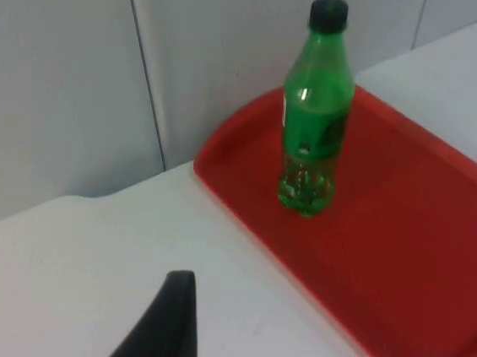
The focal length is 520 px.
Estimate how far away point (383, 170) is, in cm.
60.5
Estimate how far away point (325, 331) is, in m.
0.48
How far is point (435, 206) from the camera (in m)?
0.57
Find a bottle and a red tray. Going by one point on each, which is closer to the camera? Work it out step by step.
Bottle: pixel (318, 86), depth ≈ 44.3 cm
Red tray: pixel (386, 259), depth ≈ 52.6 cm
Depths: 44.3 < 52.6
Closer: bottle
